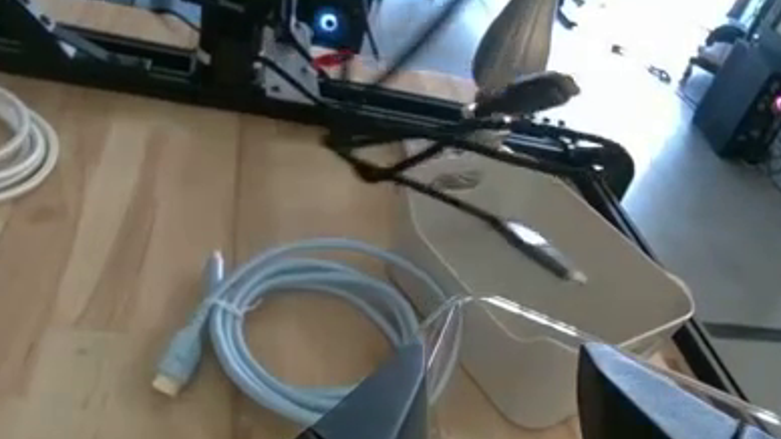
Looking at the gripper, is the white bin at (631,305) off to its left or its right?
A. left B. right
B
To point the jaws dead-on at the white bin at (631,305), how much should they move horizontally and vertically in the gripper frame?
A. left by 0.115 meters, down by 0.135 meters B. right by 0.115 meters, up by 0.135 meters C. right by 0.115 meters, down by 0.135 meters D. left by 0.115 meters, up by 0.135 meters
C
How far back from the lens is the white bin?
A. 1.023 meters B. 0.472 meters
B
